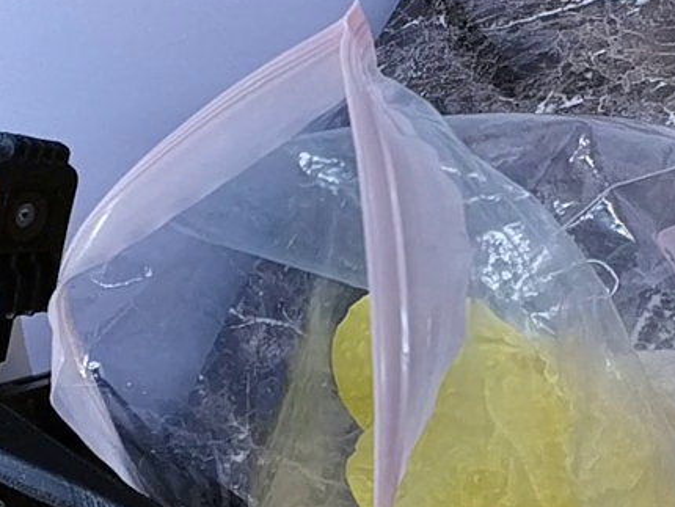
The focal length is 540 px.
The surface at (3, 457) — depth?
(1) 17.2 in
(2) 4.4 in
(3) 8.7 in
2

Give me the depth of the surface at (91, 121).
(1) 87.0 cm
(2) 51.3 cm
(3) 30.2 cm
2

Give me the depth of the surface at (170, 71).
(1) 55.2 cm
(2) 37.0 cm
1

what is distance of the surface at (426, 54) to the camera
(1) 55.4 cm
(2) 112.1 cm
1

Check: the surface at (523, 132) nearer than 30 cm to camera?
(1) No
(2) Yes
1

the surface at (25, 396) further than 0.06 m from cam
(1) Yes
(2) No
1

